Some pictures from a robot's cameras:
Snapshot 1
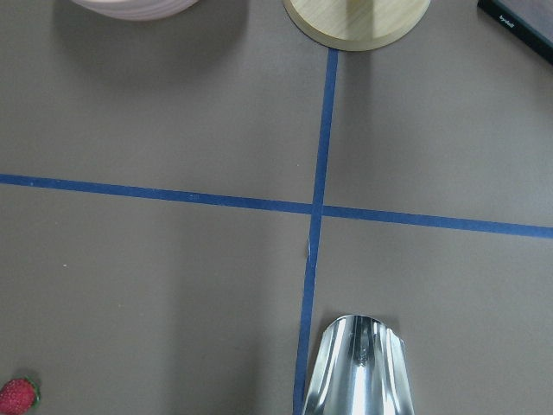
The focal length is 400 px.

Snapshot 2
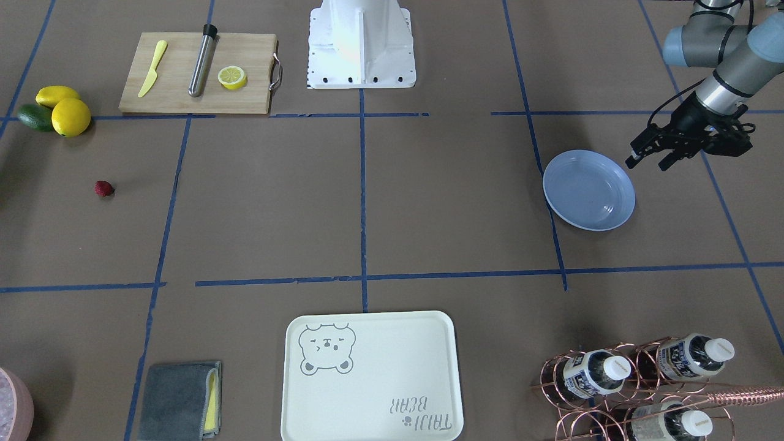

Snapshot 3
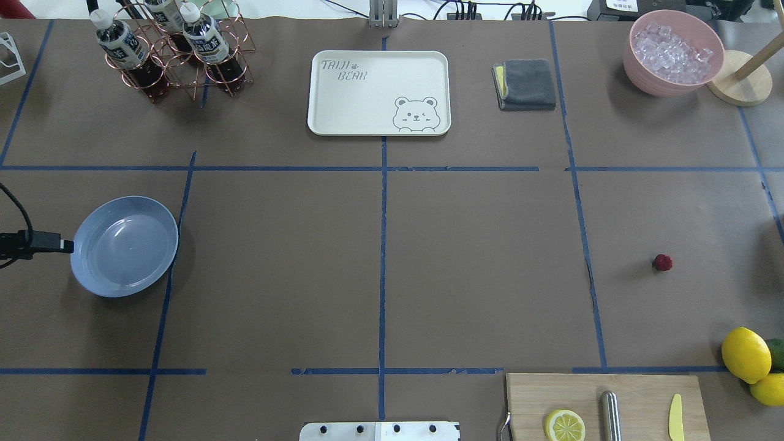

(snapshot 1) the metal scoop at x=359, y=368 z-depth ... 34.9 centimetres
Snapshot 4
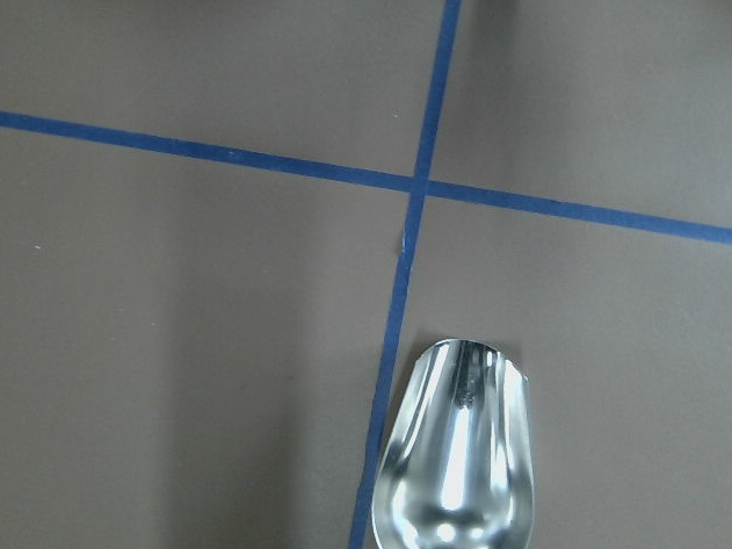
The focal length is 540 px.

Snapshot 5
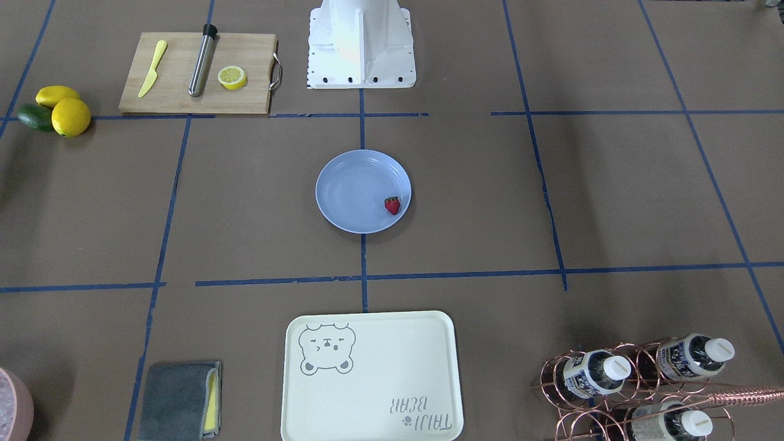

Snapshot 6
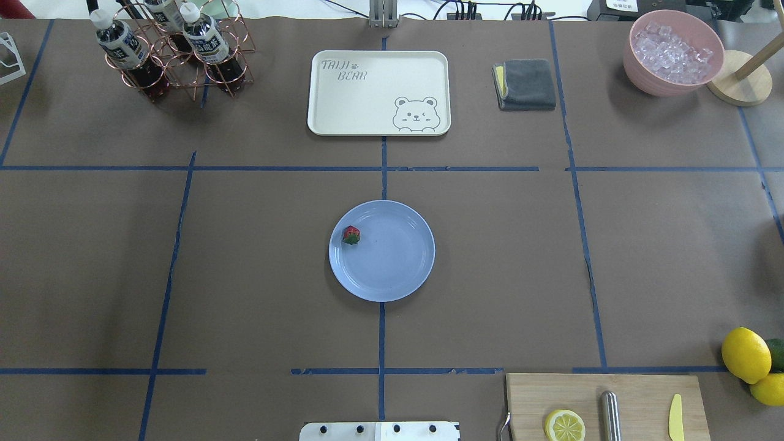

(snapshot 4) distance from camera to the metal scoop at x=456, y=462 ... 33.2 centimetres
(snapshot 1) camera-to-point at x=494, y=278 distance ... 36.5 centimetres
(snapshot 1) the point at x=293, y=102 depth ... 38.9 centimetres
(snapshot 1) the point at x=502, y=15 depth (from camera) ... 37.4 centimetres
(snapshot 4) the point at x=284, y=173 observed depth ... 34.6 centimetres
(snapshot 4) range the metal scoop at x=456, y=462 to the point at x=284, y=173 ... 21.2 centimetres
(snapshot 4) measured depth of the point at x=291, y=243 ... 35.0 centimetres
